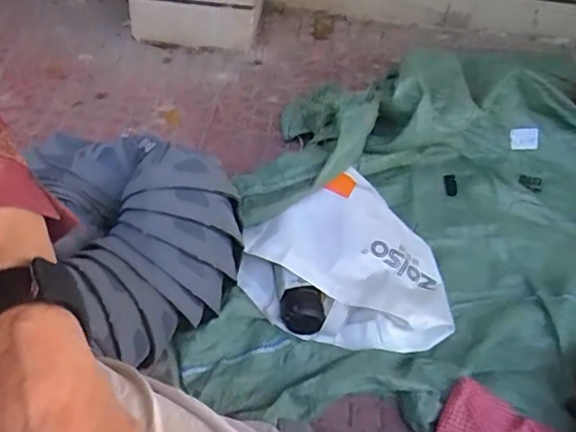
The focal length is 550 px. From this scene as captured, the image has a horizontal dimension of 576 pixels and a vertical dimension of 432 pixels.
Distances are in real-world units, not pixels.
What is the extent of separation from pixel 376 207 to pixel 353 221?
5.5cm

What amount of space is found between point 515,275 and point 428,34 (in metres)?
0.680

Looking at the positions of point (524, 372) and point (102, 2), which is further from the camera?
point (102, 2)

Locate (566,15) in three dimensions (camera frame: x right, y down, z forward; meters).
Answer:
(0.680, -0.497, 1.437)

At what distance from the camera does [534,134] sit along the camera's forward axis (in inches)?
45.14

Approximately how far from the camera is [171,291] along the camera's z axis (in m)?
0.689

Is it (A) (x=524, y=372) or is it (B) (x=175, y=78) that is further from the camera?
(B) (x=175, y=78)

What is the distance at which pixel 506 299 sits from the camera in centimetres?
90.9

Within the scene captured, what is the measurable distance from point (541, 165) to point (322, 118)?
0.445 m

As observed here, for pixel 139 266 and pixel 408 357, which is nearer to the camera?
pixel 139 266

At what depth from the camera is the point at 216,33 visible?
1150 mm

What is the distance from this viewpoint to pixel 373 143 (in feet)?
3.156

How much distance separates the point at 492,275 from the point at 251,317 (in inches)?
16.11

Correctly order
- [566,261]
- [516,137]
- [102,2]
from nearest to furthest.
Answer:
[566,261]
[516,137]
[102,2]

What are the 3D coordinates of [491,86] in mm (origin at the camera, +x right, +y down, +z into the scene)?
(397, -257, 1143)

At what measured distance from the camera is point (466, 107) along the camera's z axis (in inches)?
38.03

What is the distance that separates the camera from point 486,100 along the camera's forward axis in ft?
3.770

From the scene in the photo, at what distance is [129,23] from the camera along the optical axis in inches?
45.65

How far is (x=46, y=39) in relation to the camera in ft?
3.962

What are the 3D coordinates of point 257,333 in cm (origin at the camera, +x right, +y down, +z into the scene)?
(-4.5, 16.6, 79.3)

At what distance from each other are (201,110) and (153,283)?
57.5 cm

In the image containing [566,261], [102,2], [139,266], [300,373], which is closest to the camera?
[139,266]

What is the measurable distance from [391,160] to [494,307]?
0.289 m
